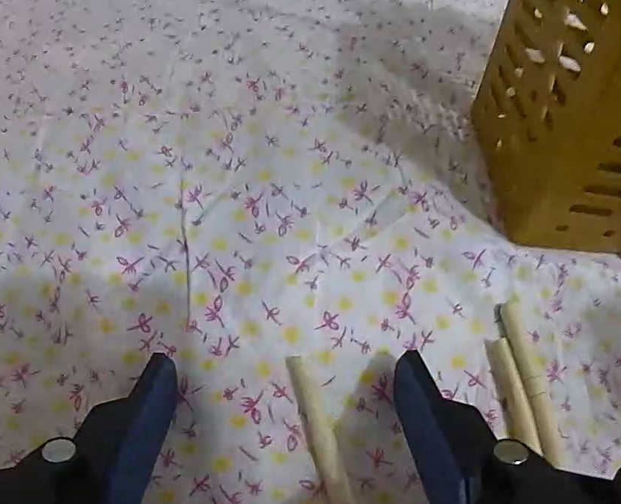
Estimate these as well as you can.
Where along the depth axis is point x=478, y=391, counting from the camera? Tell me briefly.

The z-distance from the camera to point x=478, y=391 is 12 centimeters.

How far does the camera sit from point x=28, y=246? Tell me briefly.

Point x=28, y=246 lies at roughly 14 centimeters from the camera.

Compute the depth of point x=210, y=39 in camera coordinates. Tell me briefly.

In camera coordinates, point x=210, y=39 has a depth of 21 centimeters.

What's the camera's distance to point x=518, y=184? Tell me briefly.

Looking through the camera, point x=518, y=184 is about 15 centimeters away.

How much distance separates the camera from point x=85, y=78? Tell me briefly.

From where the picture was taken, point x=85, y=78 is about 19 centimeters away.

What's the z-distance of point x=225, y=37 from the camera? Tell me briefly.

Point x=225, y=37 is at a depth of 21 centimeters.

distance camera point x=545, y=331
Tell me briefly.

From where the picture was taken, point x=545, y=331 is about 13 centimeters away.

